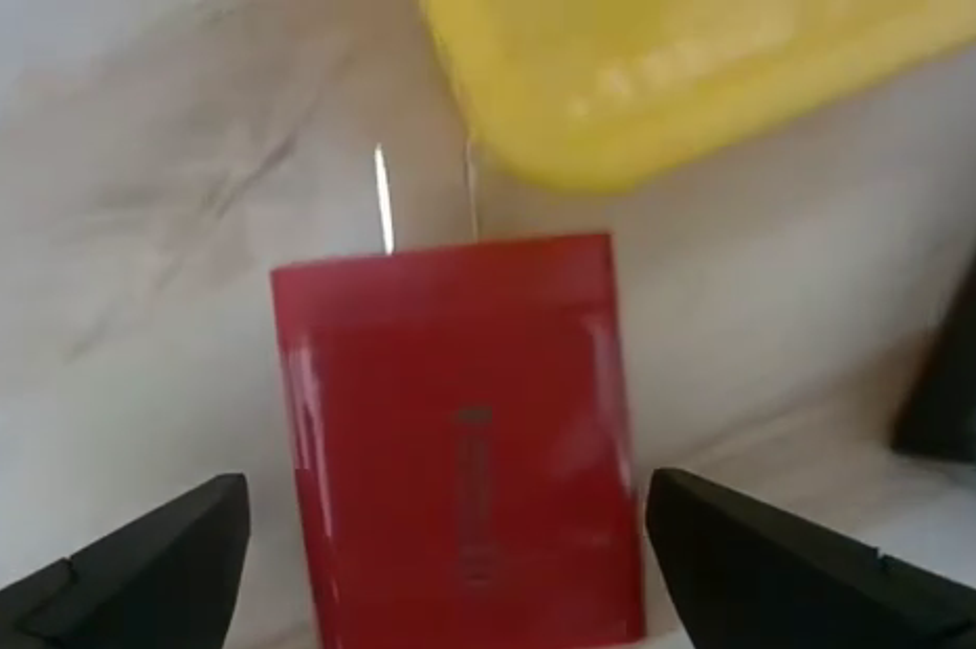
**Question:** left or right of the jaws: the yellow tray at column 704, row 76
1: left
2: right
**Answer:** 2

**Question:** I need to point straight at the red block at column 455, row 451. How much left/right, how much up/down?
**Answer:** 0.2 centimeters to the left, 1.7 centimeters up

